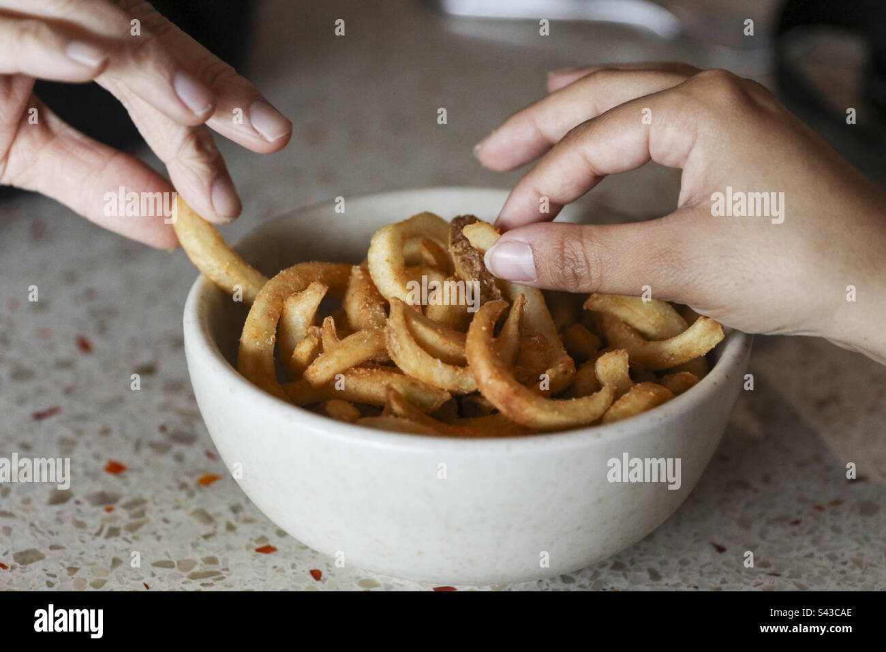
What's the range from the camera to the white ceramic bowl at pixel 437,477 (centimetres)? 33.7cm
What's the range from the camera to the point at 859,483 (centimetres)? 43.1cm
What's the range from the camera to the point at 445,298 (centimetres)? 38.8cm
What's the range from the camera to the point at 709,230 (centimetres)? 35.9cm
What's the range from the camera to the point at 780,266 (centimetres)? 35.9cm
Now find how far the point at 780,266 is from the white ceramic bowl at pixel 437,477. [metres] 0.113m
